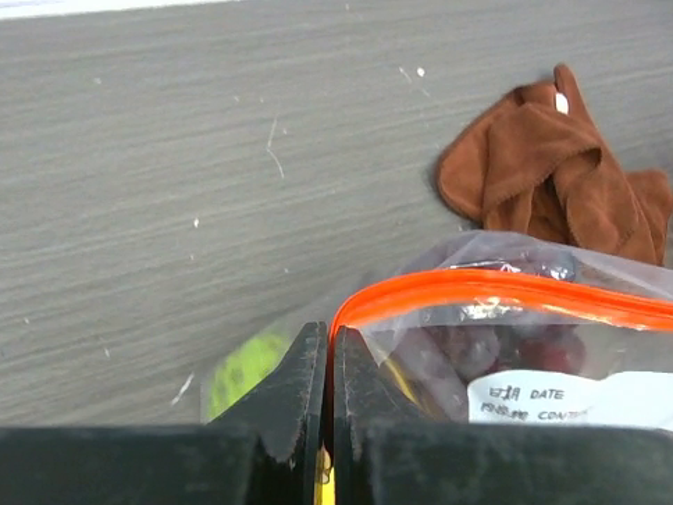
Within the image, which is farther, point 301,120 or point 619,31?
point 619,31

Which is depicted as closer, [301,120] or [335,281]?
[335,281]

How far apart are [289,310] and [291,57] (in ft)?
0.770

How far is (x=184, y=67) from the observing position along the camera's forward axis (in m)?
0.461

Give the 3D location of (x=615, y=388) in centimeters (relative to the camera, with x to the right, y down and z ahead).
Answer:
(10.9, 5.3, 20.9)

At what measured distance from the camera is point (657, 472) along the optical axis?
0.106 feet

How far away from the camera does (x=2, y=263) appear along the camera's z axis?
36.5cm

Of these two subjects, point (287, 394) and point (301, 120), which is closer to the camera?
point (287, 394)

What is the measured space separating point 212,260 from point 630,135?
1.430 ft

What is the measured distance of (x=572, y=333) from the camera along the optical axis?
0.200 m

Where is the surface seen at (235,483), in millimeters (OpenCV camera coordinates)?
(-6, 15, 34)

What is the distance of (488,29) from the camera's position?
565 millimetres

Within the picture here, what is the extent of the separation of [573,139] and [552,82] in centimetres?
9.4

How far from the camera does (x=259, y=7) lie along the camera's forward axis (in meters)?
0.506

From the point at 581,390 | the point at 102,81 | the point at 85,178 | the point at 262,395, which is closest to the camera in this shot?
the point at 262,395

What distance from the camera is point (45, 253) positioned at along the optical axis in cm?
37.4

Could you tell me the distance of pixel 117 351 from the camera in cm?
36.0

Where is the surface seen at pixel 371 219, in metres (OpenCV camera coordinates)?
(0.029, -0.027, 0.445)

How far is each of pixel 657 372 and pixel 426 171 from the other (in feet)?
0.973

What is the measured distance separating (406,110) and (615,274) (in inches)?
12.63

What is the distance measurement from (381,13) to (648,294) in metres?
0.421

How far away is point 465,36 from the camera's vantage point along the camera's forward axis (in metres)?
0.553

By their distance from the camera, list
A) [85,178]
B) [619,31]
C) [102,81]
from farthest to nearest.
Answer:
1. [619,31]
2. [102,81]
3. [85,178]
